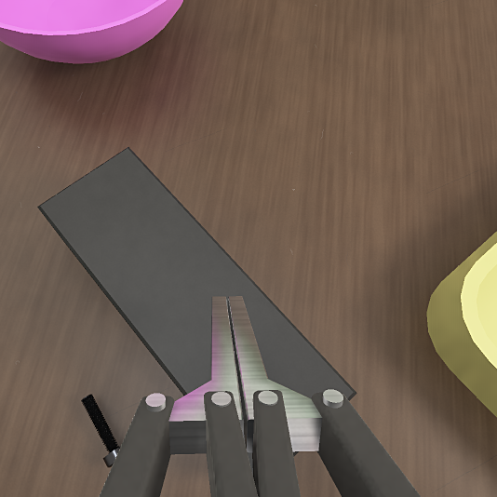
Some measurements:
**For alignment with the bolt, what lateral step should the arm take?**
Left by 5.5 cm

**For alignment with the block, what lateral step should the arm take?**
Left by 2.1 cm

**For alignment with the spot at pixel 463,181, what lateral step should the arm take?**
Right by 15.1 cm

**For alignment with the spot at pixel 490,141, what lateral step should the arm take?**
Right by 17.6 cm

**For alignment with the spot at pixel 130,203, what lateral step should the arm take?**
Left by 4.2 cm

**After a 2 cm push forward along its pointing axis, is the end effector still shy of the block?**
Yep

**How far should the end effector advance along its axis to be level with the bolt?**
1.6 cm

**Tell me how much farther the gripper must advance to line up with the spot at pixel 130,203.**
5.7 cm

